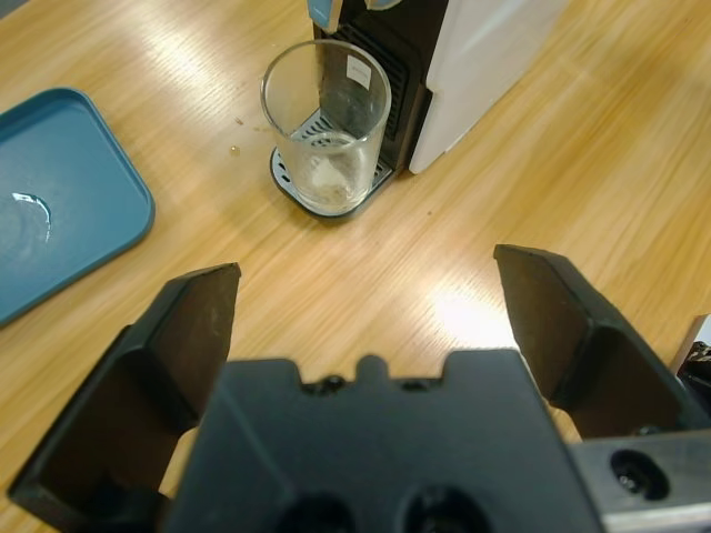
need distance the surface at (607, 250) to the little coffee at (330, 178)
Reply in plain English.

Around 26.1 cm, point to point.

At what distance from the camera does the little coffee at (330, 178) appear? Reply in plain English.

It's 20.8 cm away.

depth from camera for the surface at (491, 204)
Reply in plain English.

Depth: 29.9 cm.

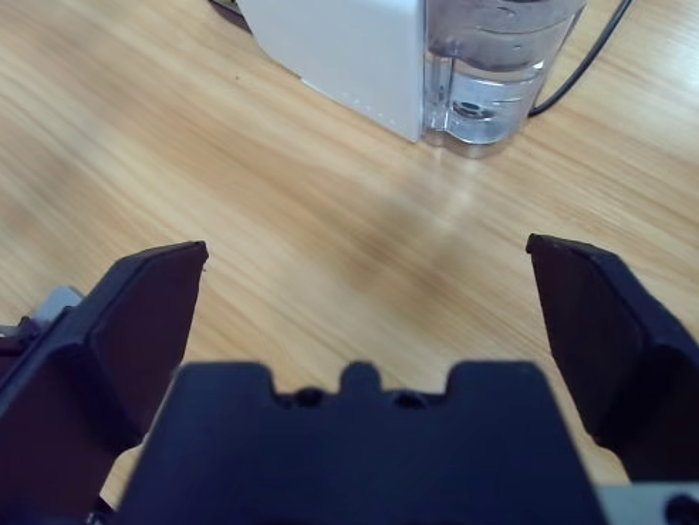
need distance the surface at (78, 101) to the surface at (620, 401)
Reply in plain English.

Around 50.8 cm, point to point.

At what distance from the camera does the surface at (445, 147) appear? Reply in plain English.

It's 35.1 cm away.

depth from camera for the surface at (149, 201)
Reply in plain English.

Depth: 38.8 cm.

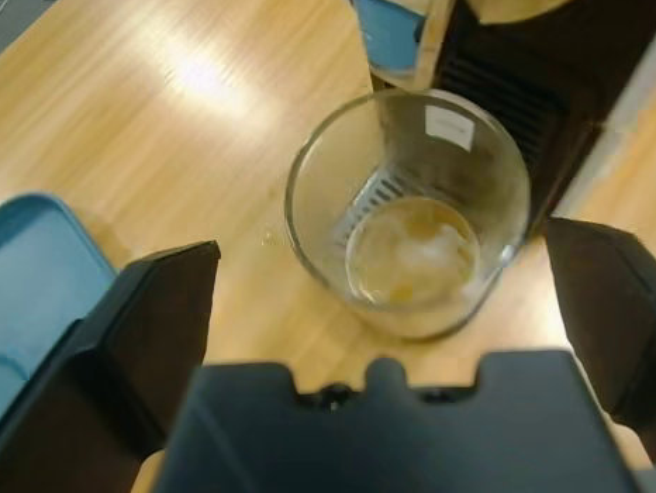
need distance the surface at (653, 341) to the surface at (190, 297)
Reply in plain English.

Around 10.1 cm, point to point.

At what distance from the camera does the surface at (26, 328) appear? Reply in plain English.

It's 26.2 cm away.

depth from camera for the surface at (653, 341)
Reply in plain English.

Depth: 6.8 cm.

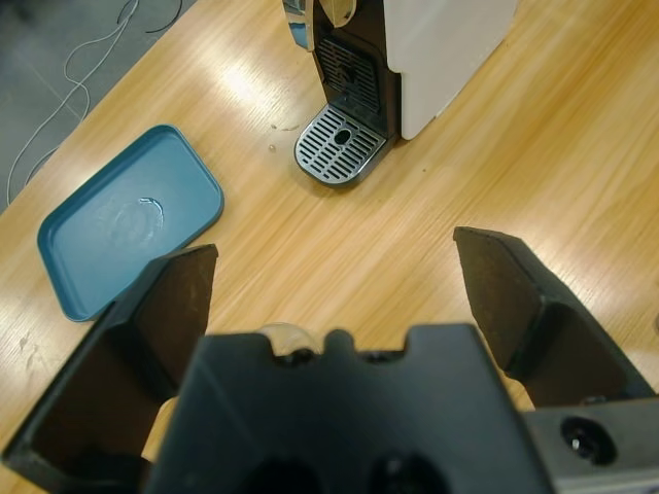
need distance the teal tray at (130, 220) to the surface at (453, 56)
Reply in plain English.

Around 40.2 cm, point to point.

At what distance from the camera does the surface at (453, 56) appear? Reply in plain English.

It's 27.5 cm away.

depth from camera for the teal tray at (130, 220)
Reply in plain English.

Depth: 38.2 cm.

